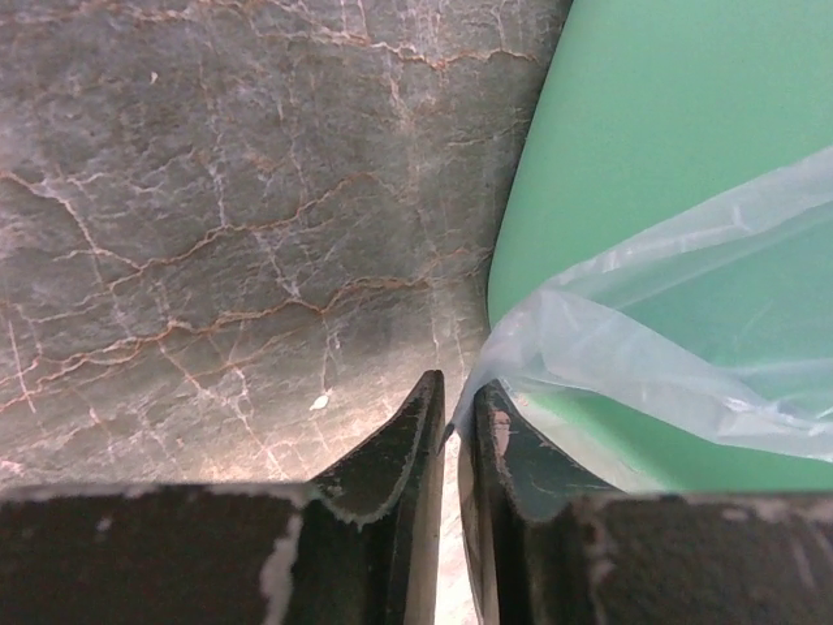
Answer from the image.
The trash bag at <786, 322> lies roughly 79 millimetres from the fingertips.
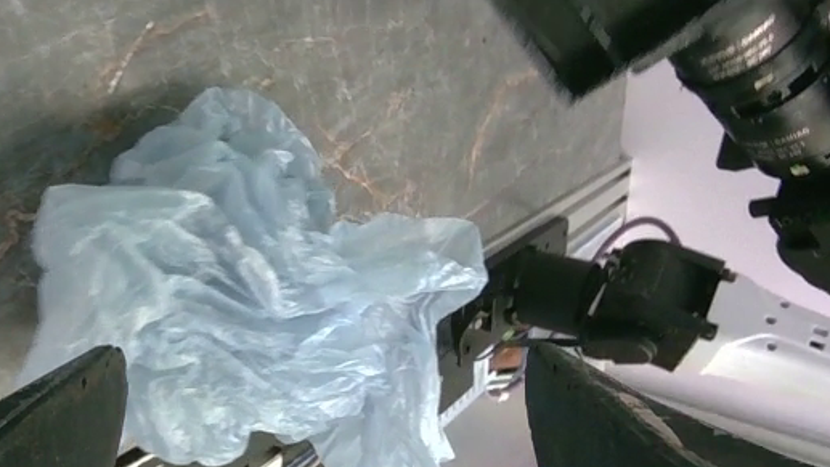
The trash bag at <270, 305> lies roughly 45 millimetres from the fingertips.
